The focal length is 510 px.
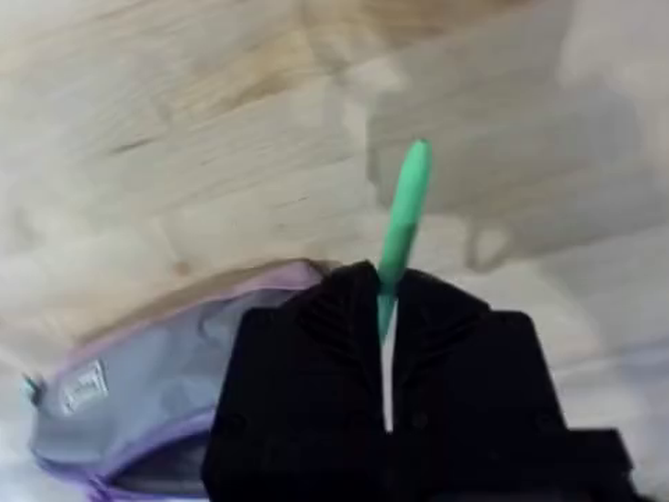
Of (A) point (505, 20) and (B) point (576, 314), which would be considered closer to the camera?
(A) point (505, 20)

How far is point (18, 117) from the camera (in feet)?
1.032

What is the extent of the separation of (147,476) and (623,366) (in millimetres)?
308

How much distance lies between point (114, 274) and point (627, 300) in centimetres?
33.4

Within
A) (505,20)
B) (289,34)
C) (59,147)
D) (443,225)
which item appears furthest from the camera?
(59,147)

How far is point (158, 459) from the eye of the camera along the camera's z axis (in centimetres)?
32.6

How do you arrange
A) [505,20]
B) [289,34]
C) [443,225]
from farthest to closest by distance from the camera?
[443,225]
[289,34]
[505,20]

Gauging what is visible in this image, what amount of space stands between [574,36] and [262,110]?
0.165 metres

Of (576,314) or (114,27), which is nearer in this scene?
(114,27)

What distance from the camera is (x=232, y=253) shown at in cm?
33.5

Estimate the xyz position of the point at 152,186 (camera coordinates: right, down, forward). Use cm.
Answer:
(-11.0, -4.0, 32.1)

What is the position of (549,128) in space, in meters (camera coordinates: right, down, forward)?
(0.114, -0.065, 0.259)

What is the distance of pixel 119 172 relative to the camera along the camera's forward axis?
32.0 centimetres

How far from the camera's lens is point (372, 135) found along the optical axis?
28.0 cm

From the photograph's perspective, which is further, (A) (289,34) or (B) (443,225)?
(B) (443,225)

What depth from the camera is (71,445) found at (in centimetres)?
32.3

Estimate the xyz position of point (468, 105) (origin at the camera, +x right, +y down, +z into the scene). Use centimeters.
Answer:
(7.1, -7.7, 26.2)

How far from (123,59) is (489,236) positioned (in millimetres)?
226

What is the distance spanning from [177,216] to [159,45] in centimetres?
10.1

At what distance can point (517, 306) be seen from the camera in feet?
1.035

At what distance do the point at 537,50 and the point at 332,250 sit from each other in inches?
6.34

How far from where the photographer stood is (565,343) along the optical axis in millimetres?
323

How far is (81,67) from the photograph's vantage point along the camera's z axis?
0.292 metres
